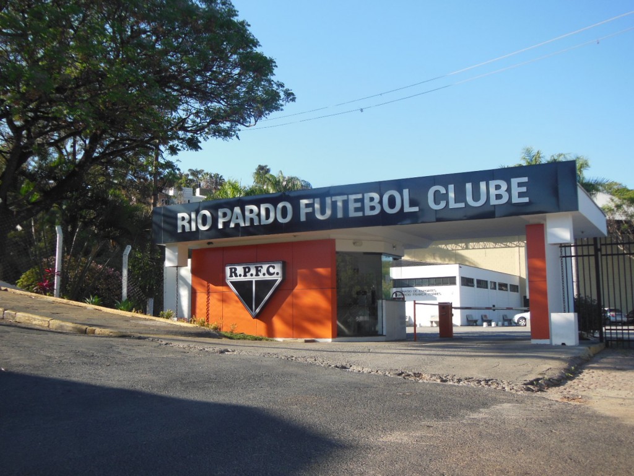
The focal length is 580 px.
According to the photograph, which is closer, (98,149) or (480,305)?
(98,149)

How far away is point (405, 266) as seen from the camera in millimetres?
46625

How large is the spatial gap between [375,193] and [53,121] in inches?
415

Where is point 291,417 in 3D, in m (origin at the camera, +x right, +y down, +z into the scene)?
(-0.27, 1.86, 6.03)

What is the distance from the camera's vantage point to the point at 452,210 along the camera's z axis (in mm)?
14375

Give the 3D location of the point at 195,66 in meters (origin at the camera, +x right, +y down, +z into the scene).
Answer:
(-3.82, -5.37, 18.25)

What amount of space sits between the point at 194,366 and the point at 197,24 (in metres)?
13.1

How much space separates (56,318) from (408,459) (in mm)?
9931

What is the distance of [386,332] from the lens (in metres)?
17.2

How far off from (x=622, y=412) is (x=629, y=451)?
1940mm

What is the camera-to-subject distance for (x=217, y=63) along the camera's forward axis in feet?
63.7

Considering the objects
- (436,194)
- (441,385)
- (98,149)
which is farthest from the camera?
(98,149)

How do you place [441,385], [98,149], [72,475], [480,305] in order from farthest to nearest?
[480,305] > [98,149] > [441,385] > [72,475]

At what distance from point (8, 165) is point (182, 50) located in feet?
22.2

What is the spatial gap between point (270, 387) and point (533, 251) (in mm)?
9606

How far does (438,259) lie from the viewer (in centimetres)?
5688

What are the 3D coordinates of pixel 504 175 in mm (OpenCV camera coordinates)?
(4477, -1487, 13906)

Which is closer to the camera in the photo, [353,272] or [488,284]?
[353,272]

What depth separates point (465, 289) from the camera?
143ft

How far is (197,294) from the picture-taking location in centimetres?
1881

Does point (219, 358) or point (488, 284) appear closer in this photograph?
point (219, 358)

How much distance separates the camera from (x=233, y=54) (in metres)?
19.5

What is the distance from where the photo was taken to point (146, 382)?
725 centimetres
